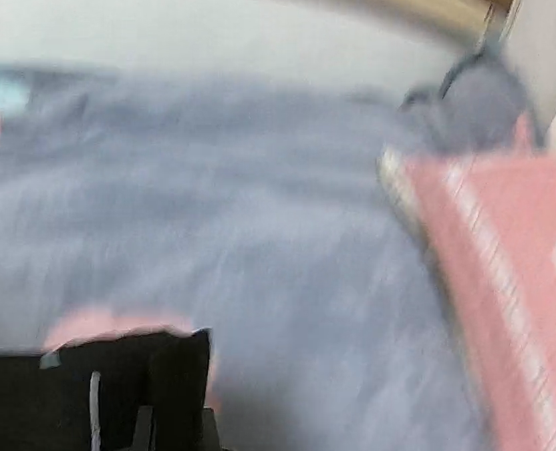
**Question:** whats closer to the camera point column 186, row 18 or point column 505, row 227
**Answer:** point column 505, row 227

**Question:** please estimate depth for point column 250, row 54
I need it in millimeters. A rough figure will do. Number only.
**Answer:** 622

**Question:** Would you say point column 314, row 107 sits under 1000 mm away from the camera? (Y/N)
**Answer:** Y

**Question:** Quick one: depth of point column 59, row 253? I need it in millimeters. A rough figure will do. Number only.
**Answer:** 311

